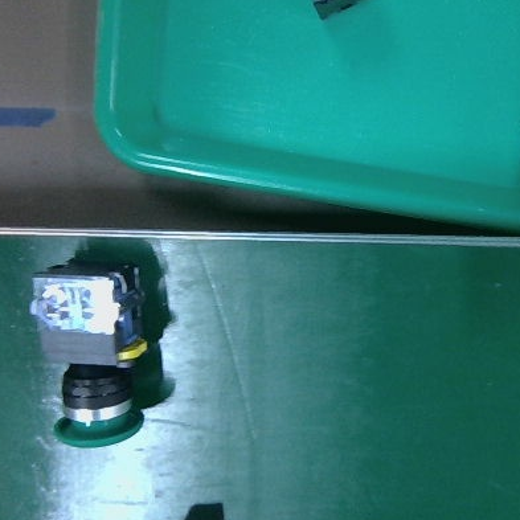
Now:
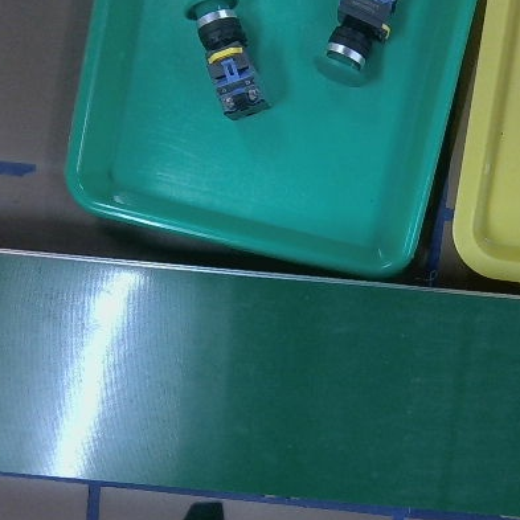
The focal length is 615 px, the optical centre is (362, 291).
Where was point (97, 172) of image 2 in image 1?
[137, 111]
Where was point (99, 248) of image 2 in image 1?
[152, 217]
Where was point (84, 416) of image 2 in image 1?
[152, 451]
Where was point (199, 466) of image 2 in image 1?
[313, 511]
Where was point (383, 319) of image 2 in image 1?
out of view
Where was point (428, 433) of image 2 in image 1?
out of view
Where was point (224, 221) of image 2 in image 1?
[317, 167]
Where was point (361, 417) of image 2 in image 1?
out of view
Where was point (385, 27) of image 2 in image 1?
out of view
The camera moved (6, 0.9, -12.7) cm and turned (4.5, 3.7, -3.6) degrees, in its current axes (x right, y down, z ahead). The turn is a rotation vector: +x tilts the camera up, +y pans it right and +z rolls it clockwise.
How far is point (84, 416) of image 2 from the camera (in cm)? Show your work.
Same point in image 1: (152, 451)
Lens distortion: small
Without the rotation = (152, 451) rotated by (-4.5, -3.7, 3.6) degrees = (89, 493)
Shift in y = 493 - 416 = 77 px
Pixels from centre = 493 - 291 = 202 px
Depth = (focal length · move down - pixels from centre · move ahead) / shift = (615 · 0.9 - 202 · (-12.7)) / 77 = (553.5 - (-2565.4)) / 77 = 3118.9 / 77 = 40.5 cm
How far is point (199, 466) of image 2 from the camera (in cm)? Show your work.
Same point in image 1: (313, 511)
Lens distortion: small
Without the rotation = (313, 511) rotated by (-4.5, -3.7, 3.6) degrees = (255, 564)
Shift in y = 564 - 466 = 98 px
Pixels from centre = 564 - 291 = 273 px
Depth = (focal length · move down - pixels from centre · move ahead) / shift = (615 · 0.9 - 273 · (-12.7)) / 98 = (553.5 - (-3467.1)) / 98 = 4020.6 / 98 = 41.0 cm
